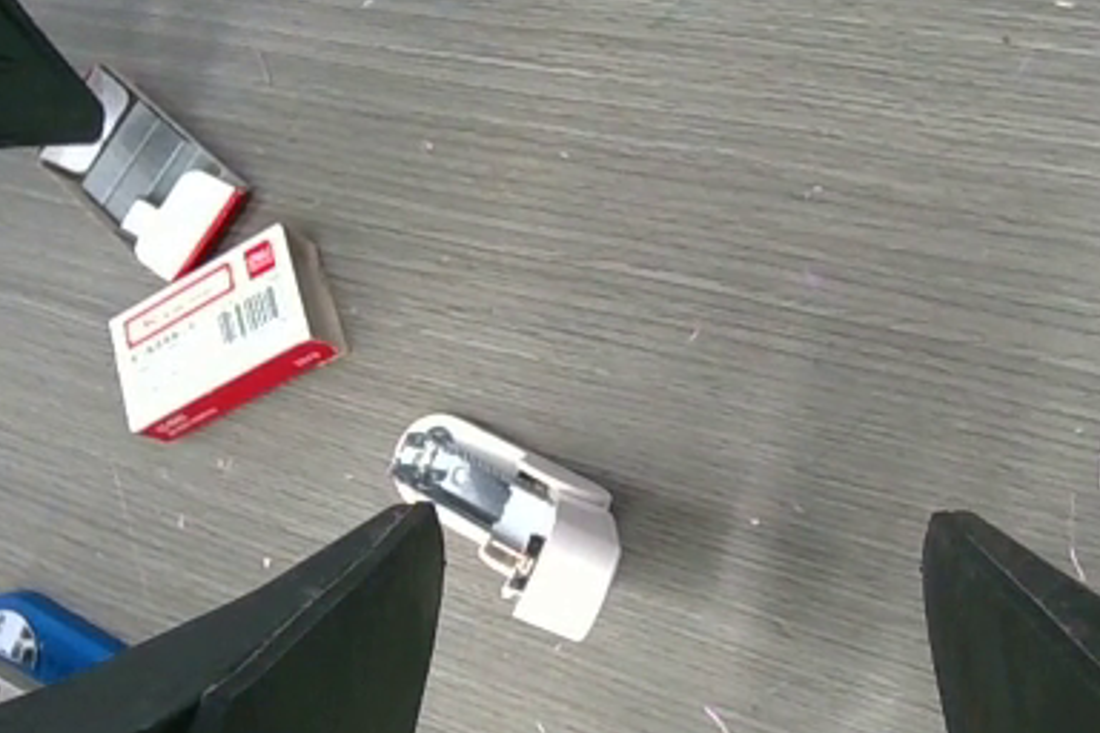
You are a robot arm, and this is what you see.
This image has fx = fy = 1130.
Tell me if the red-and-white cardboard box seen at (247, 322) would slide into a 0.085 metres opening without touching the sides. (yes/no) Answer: yes
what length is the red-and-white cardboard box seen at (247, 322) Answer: 0.071 metres
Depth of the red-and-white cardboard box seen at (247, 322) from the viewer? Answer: 0.322 metres
